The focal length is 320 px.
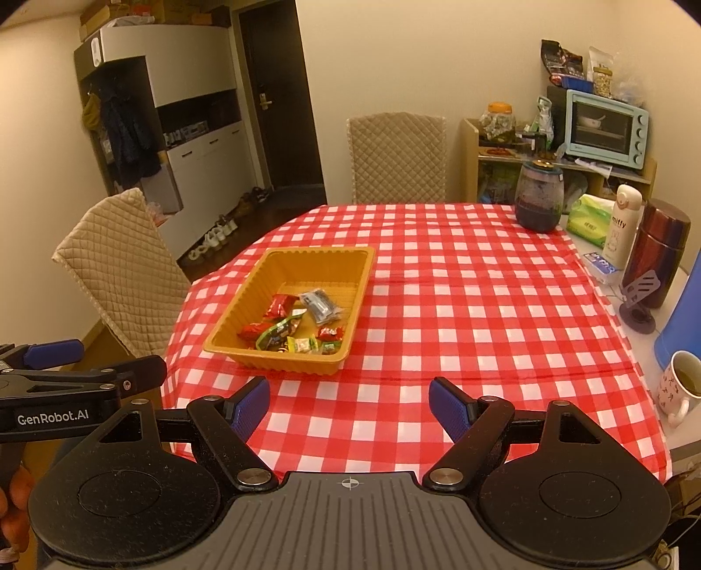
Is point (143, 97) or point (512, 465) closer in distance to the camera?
point (512, 465)

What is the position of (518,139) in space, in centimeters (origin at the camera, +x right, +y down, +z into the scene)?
(70.8, -68.4, 112.1)

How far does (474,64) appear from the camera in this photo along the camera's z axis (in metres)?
1.152

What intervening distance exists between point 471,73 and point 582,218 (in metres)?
1.015

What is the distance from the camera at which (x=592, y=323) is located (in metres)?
0.450

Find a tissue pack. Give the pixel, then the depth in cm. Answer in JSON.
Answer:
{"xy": [589, 219], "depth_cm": 63.5}

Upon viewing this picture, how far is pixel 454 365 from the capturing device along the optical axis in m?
0.437

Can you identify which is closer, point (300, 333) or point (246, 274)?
point (300, 333)

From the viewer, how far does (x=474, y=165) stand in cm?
116.2

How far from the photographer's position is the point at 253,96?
110.68 inches

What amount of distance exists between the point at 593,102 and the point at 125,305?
6.290 feet

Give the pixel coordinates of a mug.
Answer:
(681, 386)

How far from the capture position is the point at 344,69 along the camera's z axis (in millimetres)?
1303

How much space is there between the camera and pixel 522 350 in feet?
1.434

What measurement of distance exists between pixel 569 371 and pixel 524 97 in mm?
1437

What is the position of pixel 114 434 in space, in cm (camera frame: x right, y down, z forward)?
(-6.2, 3.5, 6.5)

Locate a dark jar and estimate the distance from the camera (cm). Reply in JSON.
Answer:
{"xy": [538, 200], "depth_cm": 65.3}

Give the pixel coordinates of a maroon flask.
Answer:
[657, 259]

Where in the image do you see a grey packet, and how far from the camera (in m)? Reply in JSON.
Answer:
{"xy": [321, 305], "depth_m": 0.540}

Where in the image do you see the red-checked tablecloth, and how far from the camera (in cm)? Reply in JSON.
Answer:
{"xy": [460, 307], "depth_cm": 52.9}

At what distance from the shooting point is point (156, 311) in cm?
102.9

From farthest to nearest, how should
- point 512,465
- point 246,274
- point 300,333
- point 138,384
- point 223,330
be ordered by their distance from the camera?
1. point 246,274
2. point 300,333
3. point 223,330
4. point 138,384
5. point 512,465
